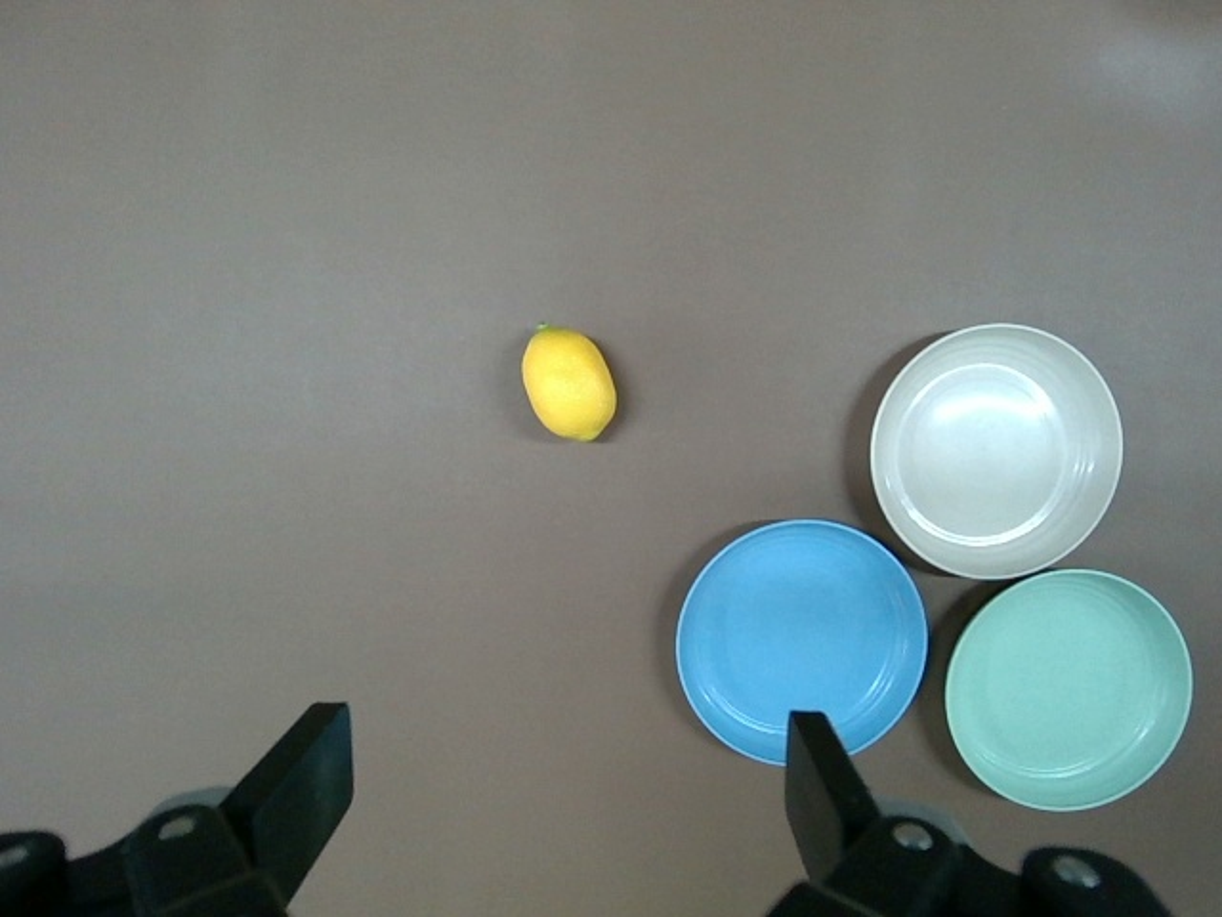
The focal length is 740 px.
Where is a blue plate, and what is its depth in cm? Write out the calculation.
Location: (804, 619)
Endpoints: (678, 659), (925, 620)
Apparent size = √((925 - 678)² + (659 - 620)²) = 250 px
Physical size ≈ 19.6 cm
Depth = focal length × physical size / apparent size = 740 × 19.6 / 250 = 58.0 cm
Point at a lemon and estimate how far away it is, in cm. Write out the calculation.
Location: (566, 377)
Endpoints: (549, 326), (587, 440)
Apparent size = √((587 - 549)² + (440 - 326)²) = 120 px
Physical size ≈ 8.7 cm
Depth = focal length × physical size / apparent size = 740 × 8.7 / 120 = 53.6 cm
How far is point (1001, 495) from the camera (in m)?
0.587
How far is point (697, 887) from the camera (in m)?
0.618
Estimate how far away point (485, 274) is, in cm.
57.8
